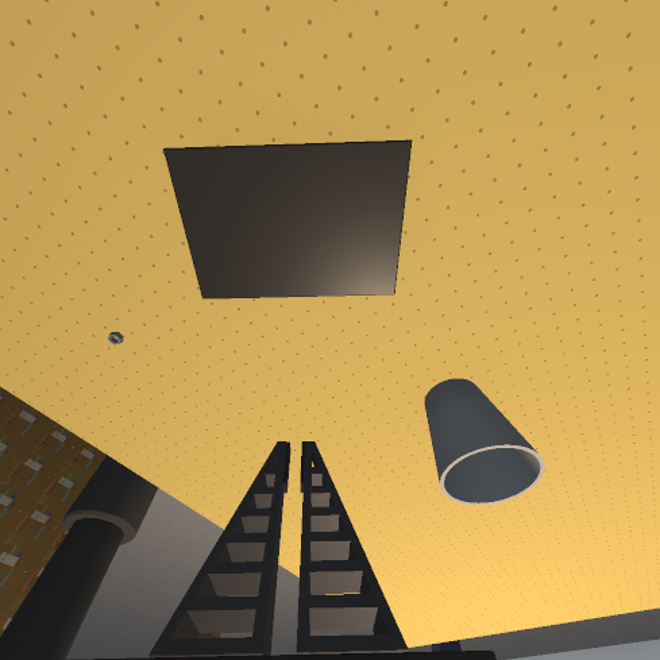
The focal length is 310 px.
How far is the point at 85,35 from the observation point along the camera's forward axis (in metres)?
0.16

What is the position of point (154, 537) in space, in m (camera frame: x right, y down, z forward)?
(-0.966, 1.152, 1.609)

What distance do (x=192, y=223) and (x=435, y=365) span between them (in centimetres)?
22.1

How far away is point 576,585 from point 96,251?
33.20 inches

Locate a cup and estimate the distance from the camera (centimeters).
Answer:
[471, 432], 22.3 centimeters

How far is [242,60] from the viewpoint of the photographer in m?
0.17

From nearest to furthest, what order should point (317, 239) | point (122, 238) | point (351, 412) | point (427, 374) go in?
point (317, 239), point (122, 238), point (427, 374), point (351, 412)

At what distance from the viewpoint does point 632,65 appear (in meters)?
0.18

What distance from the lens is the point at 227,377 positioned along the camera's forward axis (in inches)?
11.02

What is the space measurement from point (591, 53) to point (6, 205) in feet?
1.19

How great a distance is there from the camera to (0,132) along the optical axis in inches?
7.21

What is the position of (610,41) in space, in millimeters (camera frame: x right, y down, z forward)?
(146, -149, 171)

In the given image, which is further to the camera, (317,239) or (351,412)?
(351,412)

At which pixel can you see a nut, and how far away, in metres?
(115, 335), 0.249 metres

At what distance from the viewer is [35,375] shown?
27.5 cm

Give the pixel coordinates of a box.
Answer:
[293, 216]

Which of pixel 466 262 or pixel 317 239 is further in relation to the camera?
pixel 466 262

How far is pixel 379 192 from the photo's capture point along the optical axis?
0.15 meters

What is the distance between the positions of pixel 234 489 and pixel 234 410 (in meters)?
0.14

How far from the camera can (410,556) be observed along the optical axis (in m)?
0.47
